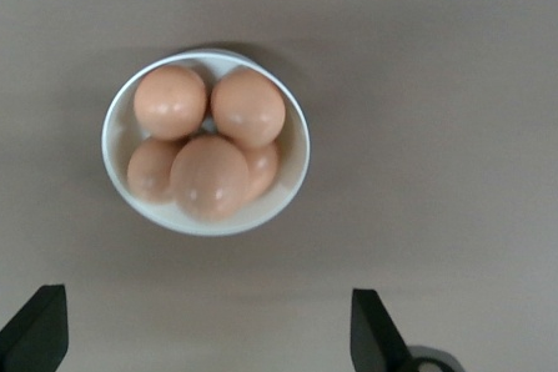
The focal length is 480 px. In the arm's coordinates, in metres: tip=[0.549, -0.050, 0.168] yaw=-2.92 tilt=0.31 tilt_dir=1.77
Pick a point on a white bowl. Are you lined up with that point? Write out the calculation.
White bowl: pixel (121, 136)
Where the gripper would land: (224, 146)
Offset right in the image: about -0.063 m
Offset up in the image: about -0.005 m (as if seen from straight overhead; perspective puts the point's pixel above the landing spot)
Image right, in the arm's axes = (cos(yaw), sin(yaw)) = (cos(-2.92), sin(-2.92)) = (-0.976, -0.220)
Image up, in the arm's axes = (-sin(yaw), cos(yaw)) = (0.220, -0.976)
Move = offset right * image right + offset up * image up = -0.063 * (-0.976, -0.220) + (-0.005) * (0.220, -0.976) = (0.060, 0.019) m
New position = tip + move = (0.549, -0.050) + (0.060, 0.019) = (0.609, -0.031) m
Distance to move = sqrt(0.060^2 + 0.019^2) = 0.063 m
Lined up (within 0.02 m)? 0.063 >= 0.02, so no
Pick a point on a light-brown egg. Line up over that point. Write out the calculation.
Light-brown egg: pixel (249, 111)
Where the gripper would land: (224, 146)
Offset right in the image: about 0.013 m
Offset up in the image: about 0.019 m
Image right, in the arm's axes = (cos(yaw), sin(yaw)) = (cos(-2.92), sin(-2.92)) = (-0.976, -0.220)
Image up, in the arm's axes = (-sin(yaw), cos(yaw)) = (0.220, -0.976)
Move = offset right * image right + offset up * image up = 0.013 * (-0.976, -0.220) + 0.019 * (0.220, -0.976) = (-0.009, -0.021) m
New position = tip + move = (0.549, -0.050) + (-0.009, -0.021) = (0.540, -0.071) m
Distance to move = sqrt((-0.009)^2 + (-0.021)^2) = 0.023 m
Lined up before the move (within 0.02 m)? 0.023 >= 0.02, so no
